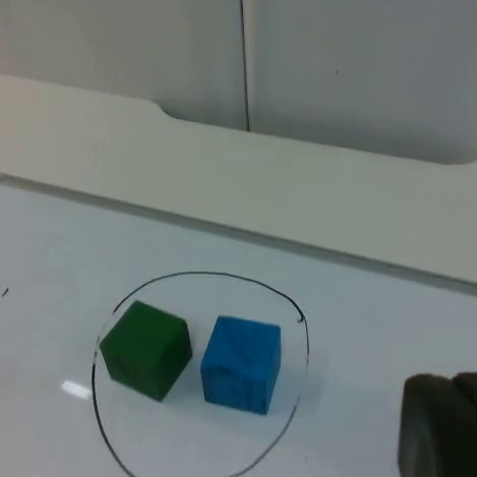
[INFO] the green cube at (145, 349) real width: 7 cm.
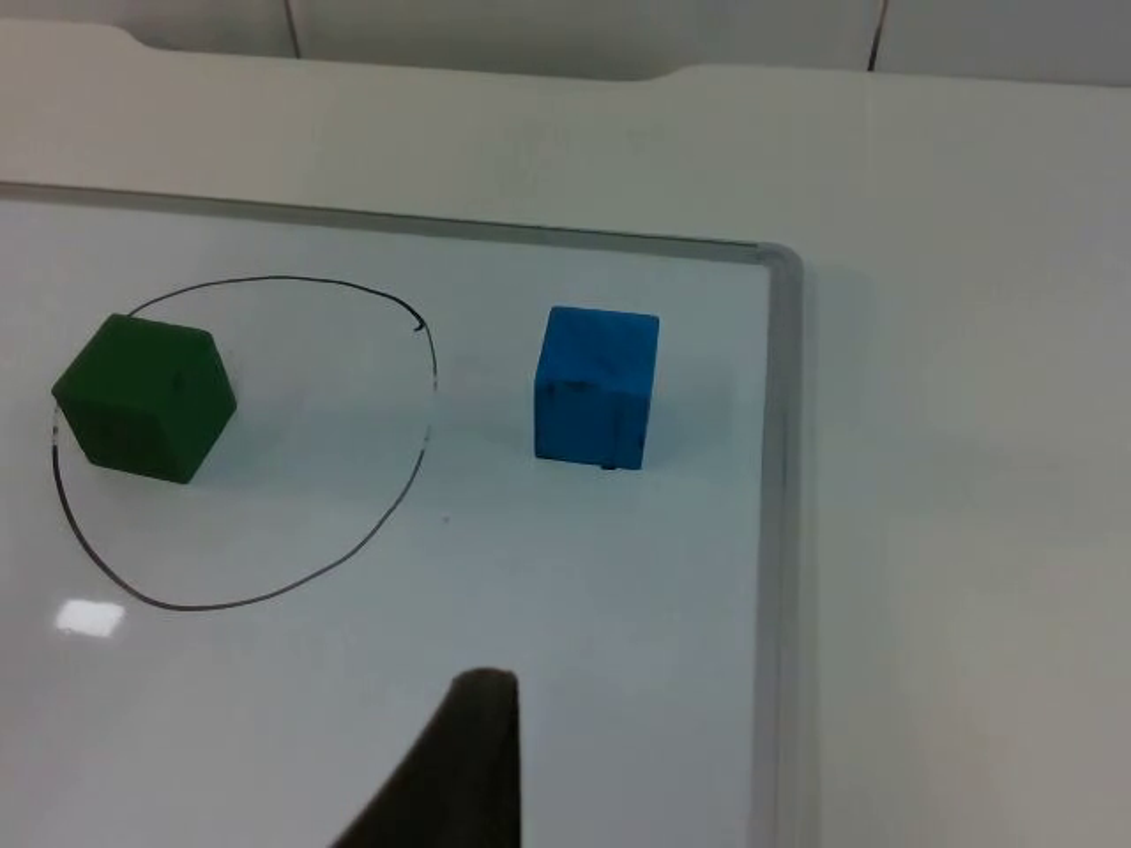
[INFO] the solid bright blue cube at (599, 387) real width: 5 cm.
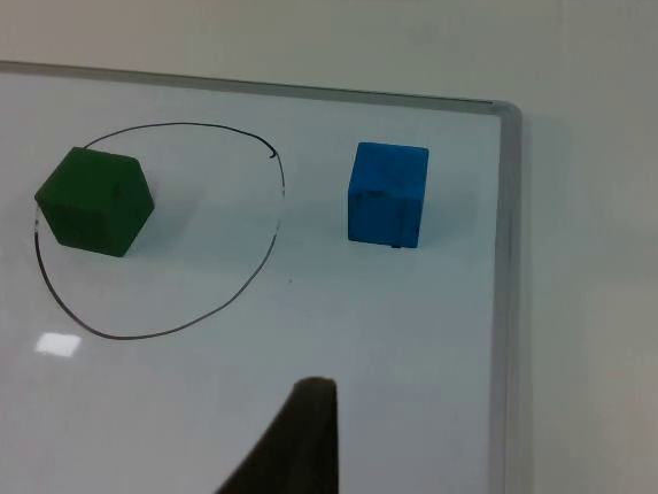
[INFO] the blue cube at (389, 194) real width: 5 cm.
